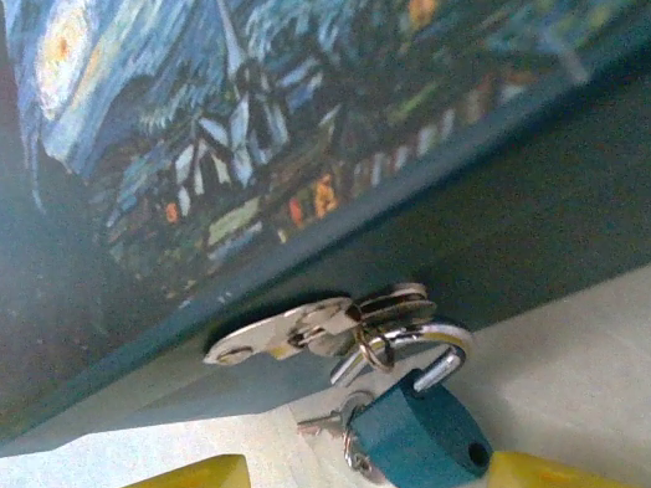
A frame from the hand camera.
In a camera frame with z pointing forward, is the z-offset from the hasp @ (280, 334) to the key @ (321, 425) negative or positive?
positive
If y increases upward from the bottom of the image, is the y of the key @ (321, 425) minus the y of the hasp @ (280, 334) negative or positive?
negative
